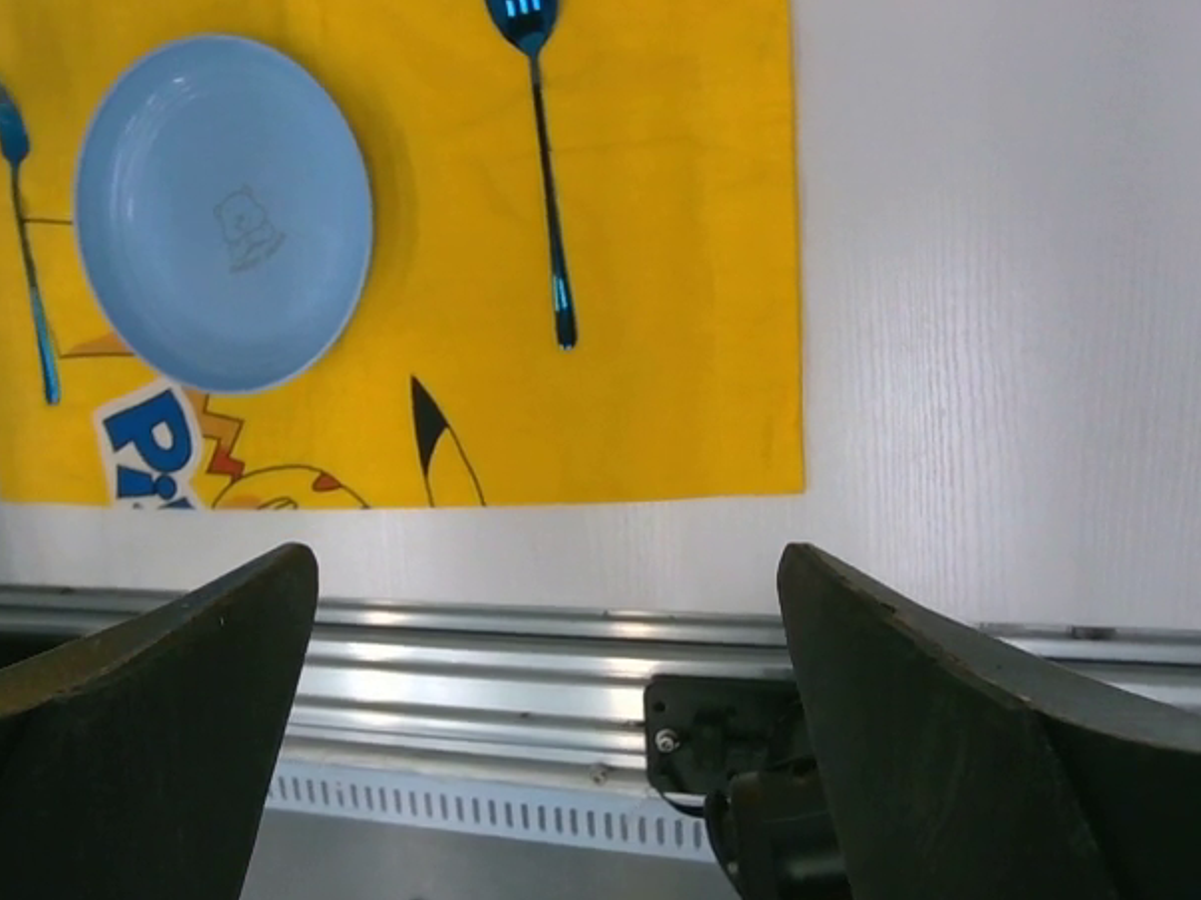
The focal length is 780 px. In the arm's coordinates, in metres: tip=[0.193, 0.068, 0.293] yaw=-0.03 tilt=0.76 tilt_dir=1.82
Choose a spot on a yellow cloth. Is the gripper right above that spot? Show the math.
Yellow cloth: at (676, 403)
Where the gripper would land: (684, 408)
Offset right in the picture ≈ -0.005 m
Offset up in the picture ≈ 0.002 m
Picture right, in the arm's axes = (cos(yaw), sin(yaw)) = (cos(-0.03), sin(-0.03)) = (1.000, -0.030)
Picture up, in the arm's axes = (-sin(yaw), cos(yaw)) = (0.030, 1.000)
Move = offset right × picture right + offset up × picture up = -0.005 × (1.000, -0.030) + 0.002 × (0.030, 1.000) = (-0.005, 0.002) m
Goal = tip + move = (0.193, 0.068) + (-0.005, 0.002) = (0.188, 0.070) m
Distance to move = √((-0.005)² + 0.002²) = 0.005 m
Lined up (within 0.02 m)? 0.005 < 0.02, so yes
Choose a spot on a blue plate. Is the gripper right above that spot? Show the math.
Blue plate: at (226, 208)
Where the gripper would land: (684, 408)
Offset right in the picture ≈ -0.275 m
Offset up in the picture ≈ 0.111 m
Picture right, in the arm's axes = (cos(yaw), sin(yaw)) = (cos(-0.03), sin(-0.03)) = (1.000, -0.030)
Picture up, in the arm's axes = (-sin(yaw), cos(yaw)) = (0.030, 1.000)
Move = offset right × picture right + offset up × picture up = -0.275 × (1.000, -0.030) + 0.111 × (0.030, 1.000) = (-0.272, 0.119) m
Goal = tip + move = (0.193, 0.068) + (-0.272, 0.119) = (-0.079, 0.187) m
Distance to move = √((-0.272)² + 0.119²) = 0.297 m
Lined up (within 0.02 m)? 0.297 ≥ 0.02, so no
